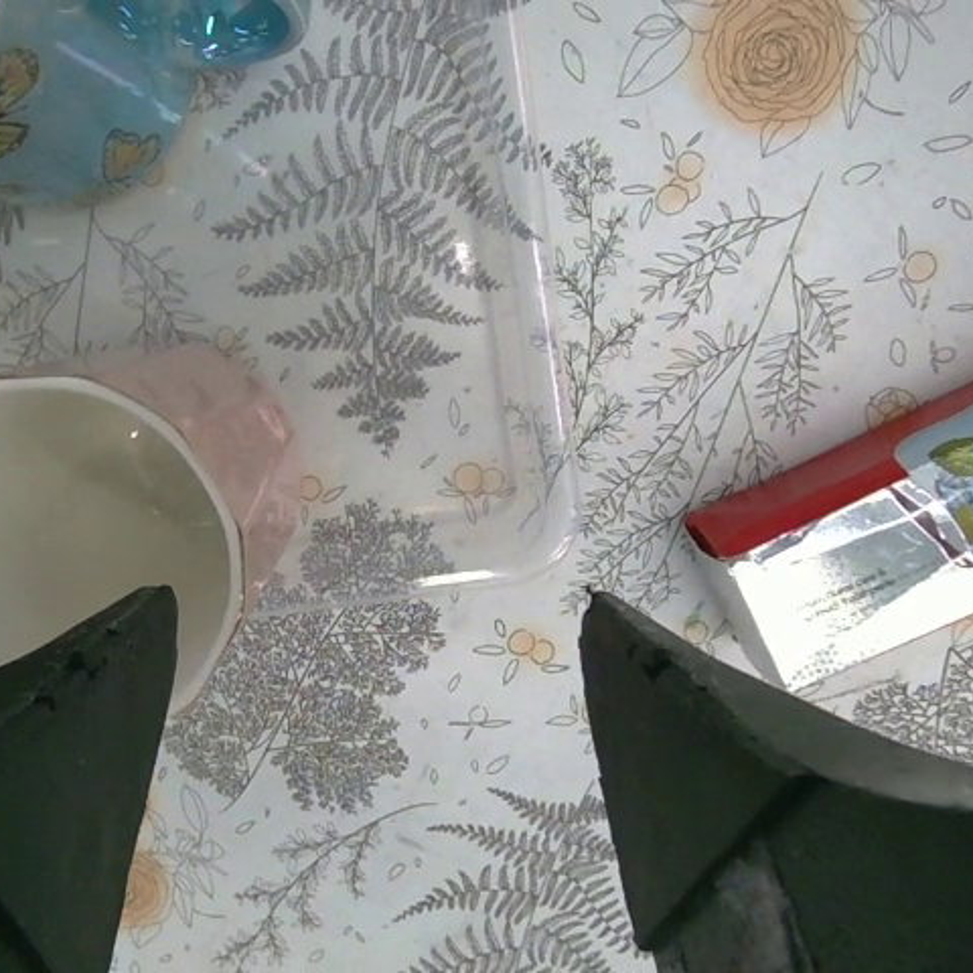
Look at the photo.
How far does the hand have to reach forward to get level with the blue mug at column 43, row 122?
Close to 0.105 m.
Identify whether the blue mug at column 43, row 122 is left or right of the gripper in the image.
I'd say left.
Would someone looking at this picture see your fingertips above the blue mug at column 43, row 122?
No.
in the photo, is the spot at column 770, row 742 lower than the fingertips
Yes.
